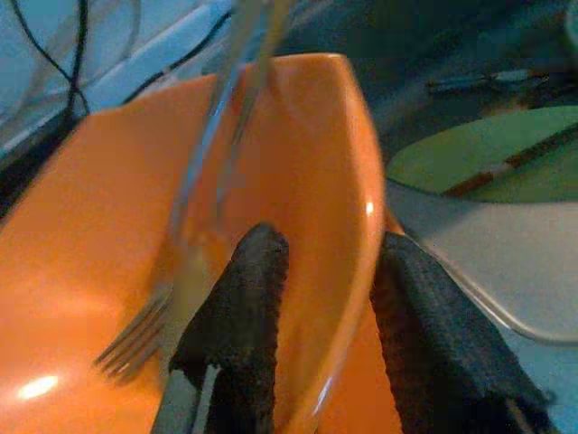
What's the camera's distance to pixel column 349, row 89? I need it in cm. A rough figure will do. 10
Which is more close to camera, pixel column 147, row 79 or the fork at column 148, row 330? fork at column 148, row 330
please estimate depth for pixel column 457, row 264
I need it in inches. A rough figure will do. 6
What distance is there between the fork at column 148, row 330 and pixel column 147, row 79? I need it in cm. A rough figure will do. 33
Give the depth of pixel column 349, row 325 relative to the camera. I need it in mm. 74
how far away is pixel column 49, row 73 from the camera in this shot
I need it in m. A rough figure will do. 0.37
